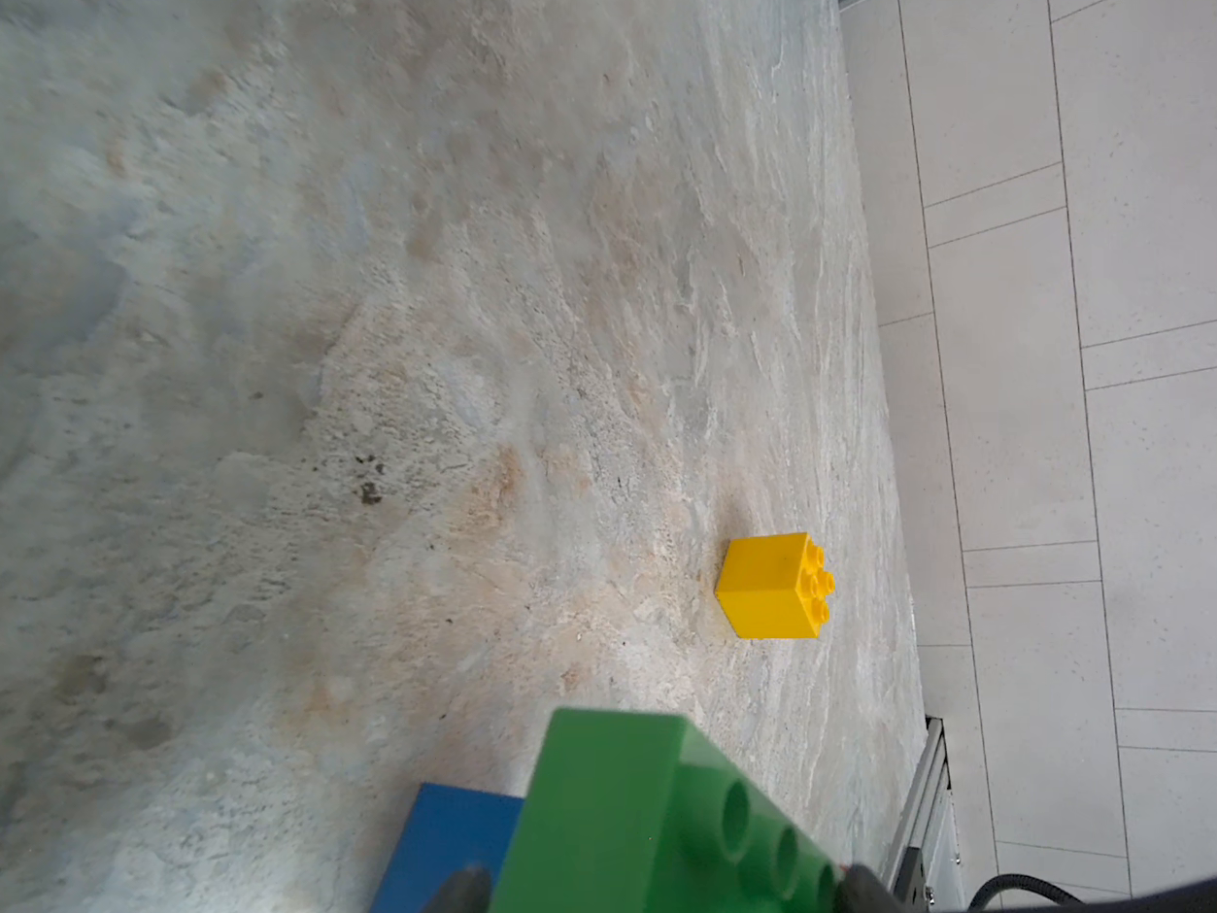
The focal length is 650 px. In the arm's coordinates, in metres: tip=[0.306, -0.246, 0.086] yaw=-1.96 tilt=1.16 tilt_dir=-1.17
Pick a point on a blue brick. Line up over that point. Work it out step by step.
Blue brick: at (441, 846)
Where the gripper would land: (660, 889)
Error right in the image ≈ 0.012 m (as if seen from straight overhead; perspective puts the point's pixel left of the landing spot)
Error up in the image ≈ -0.003 m
Image right, in the arm's axes = (cos(yaw), sin(yaw)) = (cos(-1.96), sin(-1.96)) = (-0.379, -0.925)
Image up, in the arm's axes = (-sin(yaw), cos(yaw)) = (0.925, -0.379)
Move = error right × image right + error up × image up = 0.012 × (-0.379, -0.925) + (-0.003) × (0.925, -0.379) = (-0.007, -0.010) m
New position = tip + move = (0.306, -0.246) + (-0.007, -0.010) = (0.299, -0.256) m
Length of the move = √((-0.007)² + (-0.010)²) = 0.012 m
Lined up to begin with (within 0.02 m)? 0.012 < 0.02, so yes
